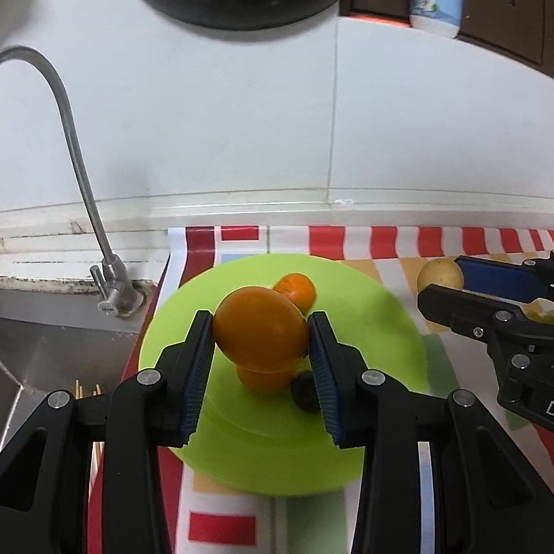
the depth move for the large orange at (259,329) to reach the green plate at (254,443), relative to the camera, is farther
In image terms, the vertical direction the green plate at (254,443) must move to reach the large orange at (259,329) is up.
